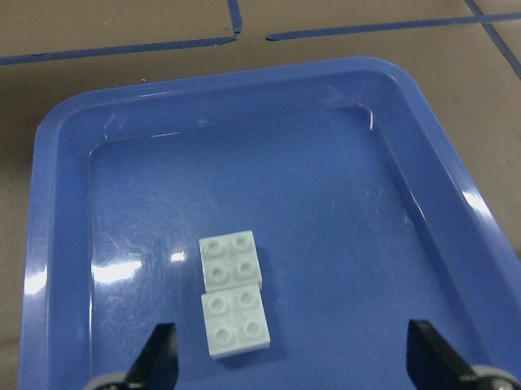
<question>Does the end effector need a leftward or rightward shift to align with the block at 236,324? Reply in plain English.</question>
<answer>Left!</answer>
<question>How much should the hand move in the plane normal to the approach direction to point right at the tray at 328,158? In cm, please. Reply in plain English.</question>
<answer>Move the gripper 3.7 centimeters right and 7.1 centimeters up.</answer>
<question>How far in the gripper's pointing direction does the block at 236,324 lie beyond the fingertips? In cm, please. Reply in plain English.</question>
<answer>Around 3.9 centimeters forward.</answer>
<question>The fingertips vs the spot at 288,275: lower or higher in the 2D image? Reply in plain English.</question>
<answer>In the 2D image, the fingertips appear lower than the spot at 288,275.</answer>
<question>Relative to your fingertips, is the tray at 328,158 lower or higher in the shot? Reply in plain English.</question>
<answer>The tray at 328,158 is higher in the shot.</answer>
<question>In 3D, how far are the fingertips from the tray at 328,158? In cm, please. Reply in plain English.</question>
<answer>That's about 15.2 centimeters.</answer>
